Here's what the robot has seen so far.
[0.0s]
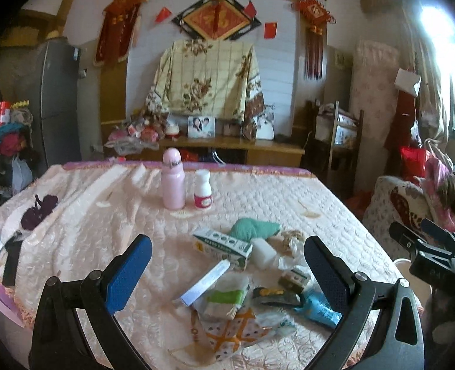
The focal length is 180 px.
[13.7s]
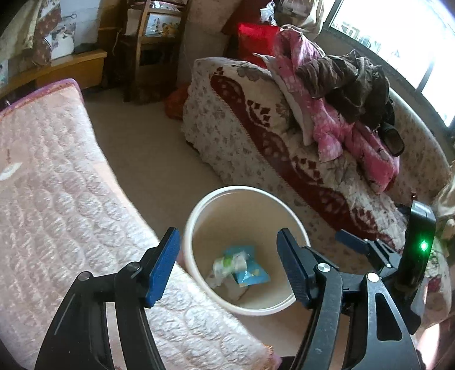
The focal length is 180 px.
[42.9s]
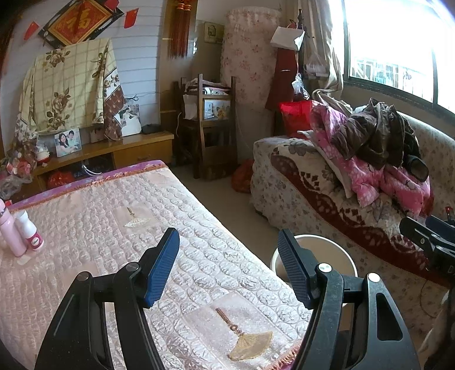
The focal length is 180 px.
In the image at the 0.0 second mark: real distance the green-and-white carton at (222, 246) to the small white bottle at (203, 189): 8 in.
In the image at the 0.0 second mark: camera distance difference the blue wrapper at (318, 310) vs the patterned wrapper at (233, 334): 2 in.
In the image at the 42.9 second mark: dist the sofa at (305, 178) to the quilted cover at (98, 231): 32 in.
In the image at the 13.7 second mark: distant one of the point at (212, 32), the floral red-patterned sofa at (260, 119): The point at (212, 32).
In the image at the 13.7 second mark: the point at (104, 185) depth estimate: 8 in.
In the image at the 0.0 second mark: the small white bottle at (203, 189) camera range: 19 in.
